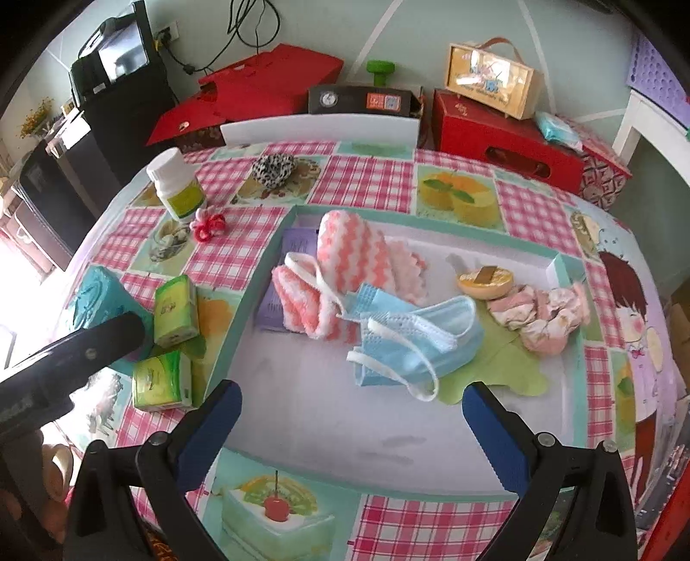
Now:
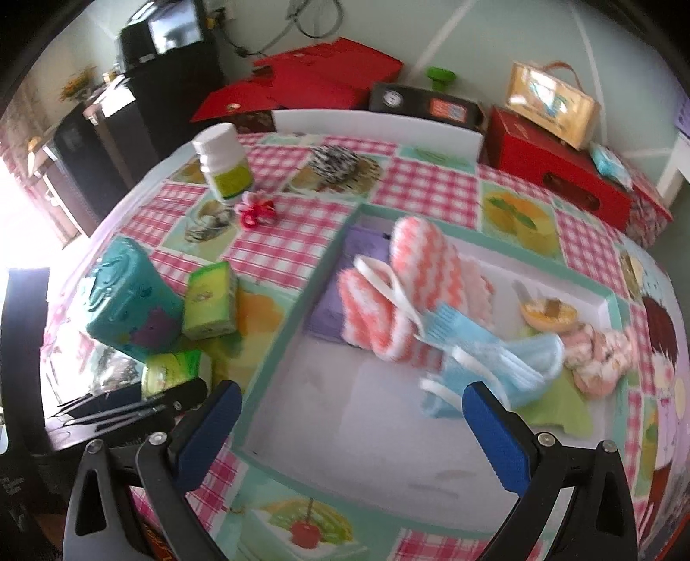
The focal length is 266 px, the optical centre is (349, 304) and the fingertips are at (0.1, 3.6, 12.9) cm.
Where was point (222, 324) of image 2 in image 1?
[185, 330]
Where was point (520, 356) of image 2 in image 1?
[432, 320]
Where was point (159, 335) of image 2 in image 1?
[136, 348]
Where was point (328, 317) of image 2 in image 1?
[271, 310]
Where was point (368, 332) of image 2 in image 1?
[300, 317]
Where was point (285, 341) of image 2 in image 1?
[237, 337]
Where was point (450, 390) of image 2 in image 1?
[372, 358]
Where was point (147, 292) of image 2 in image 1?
[120, 310]
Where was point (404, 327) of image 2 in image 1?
[328, 309]
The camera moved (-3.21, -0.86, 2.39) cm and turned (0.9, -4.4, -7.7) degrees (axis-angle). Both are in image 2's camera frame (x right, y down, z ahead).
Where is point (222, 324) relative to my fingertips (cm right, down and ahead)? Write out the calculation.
In image 1: (185, 330)
Lens distortion: too large to triangulate
Estimated depth ~ 19.2 cm
Right of the camera ~ -10.1 cm
Down from the camera ~ 1.6 cm
Offset = (right, down, depth) - fingertips = (-10.1, 1.6, 19.2) - (0.1, 3.6, 12.9) = (-10.2, -2.0, 6.3) cm
Between the fingers? no
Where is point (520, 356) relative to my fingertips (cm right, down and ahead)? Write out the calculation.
In image 1: (432, 320)
Lens distortion: too large to triangulate
Estimated depth ~ 11.3 cm
Right of the camera ~ 8.7 cm
Down from the camera ~ 2.6 cm
Offset = (right, down, depth) - fingertips = (8.7, 2.6, 11.3) - (0.1, 3.6, 12.9) = (8.6, -1.0, -1.6) cm
Between the fingers? no
